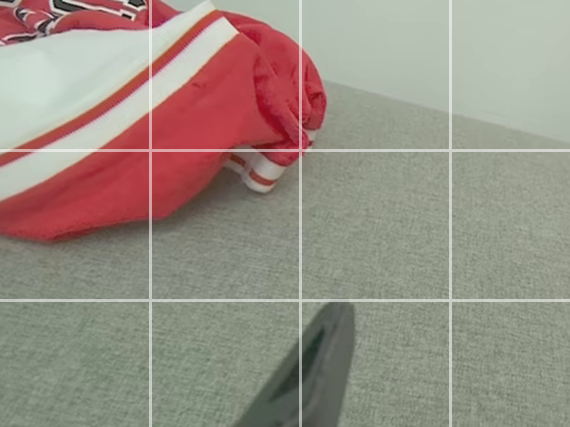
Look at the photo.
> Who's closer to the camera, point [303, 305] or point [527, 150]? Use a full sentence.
Of point [303, 305] and point [527, 150], the lower depth value goes to point [303, 305].
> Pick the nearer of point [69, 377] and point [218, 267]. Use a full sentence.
The nearer to the camera, of point [69, 377] and point [218, 267], is point [69, 377].
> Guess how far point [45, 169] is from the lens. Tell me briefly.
The camera depth at point [45, 169] is 23.3 cm.
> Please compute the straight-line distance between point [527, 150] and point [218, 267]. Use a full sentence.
A string stretched from point [527, 150] to point [218, 267] would measure 23.5 cm.
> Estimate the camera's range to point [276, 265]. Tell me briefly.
Looking through the camera, point [276, 265] is about 23.8 cm away.
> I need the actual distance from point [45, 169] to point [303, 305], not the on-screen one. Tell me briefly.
The distance separating point [45, 169] and point [303, 305] is roughly 9.7 cm.
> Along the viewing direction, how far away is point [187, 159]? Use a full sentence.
The estimated depth of point [187, 159] from the camera is 24.1 cm.
